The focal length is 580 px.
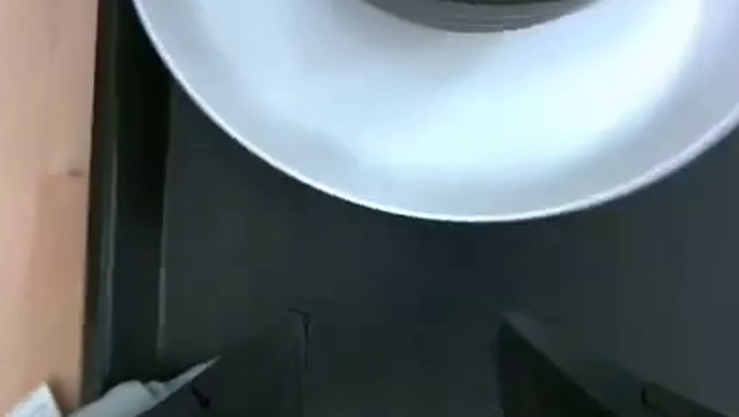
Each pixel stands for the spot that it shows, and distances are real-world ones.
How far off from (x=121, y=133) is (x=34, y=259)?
6.7cm

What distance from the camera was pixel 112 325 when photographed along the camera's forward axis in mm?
206

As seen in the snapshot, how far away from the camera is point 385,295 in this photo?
0.720 ft

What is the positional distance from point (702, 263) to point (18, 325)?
10.69 inches

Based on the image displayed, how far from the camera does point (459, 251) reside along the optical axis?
22.1cm

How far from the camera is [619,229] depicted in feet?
0.729

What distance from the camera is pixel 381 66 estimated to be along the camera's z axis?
0.227 meters

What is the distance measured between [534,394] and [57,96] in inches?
8.85

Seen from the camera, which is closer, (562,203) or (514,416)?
(514,416)

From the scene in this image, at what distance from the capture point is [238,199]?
225 mm

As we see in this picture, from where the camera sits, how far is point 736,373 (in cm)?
21.6

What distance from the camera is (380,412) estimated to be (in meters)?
0.213

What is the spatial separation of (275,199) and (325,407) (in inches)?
3.21

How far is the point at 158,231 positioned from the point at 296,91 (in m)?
0.076

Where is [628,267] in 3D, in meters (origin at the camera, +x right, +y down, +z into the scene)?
(0.098, 0.022, 0.220)

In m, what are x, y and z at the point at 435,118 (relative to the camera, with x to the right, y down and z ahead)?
(0.025, -0.034, 0.224)

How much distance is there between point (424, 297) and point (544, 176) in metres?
0.063

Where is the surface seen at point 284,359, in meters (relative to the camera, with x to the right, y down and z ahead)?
(-0.013, 0.022, 0.085)

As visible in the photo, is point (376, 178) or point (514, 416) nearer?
point (514, 416)

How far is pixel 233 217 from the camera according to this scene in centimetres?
22.4

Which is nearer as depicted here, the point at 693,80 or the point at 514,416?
the point at 514,416
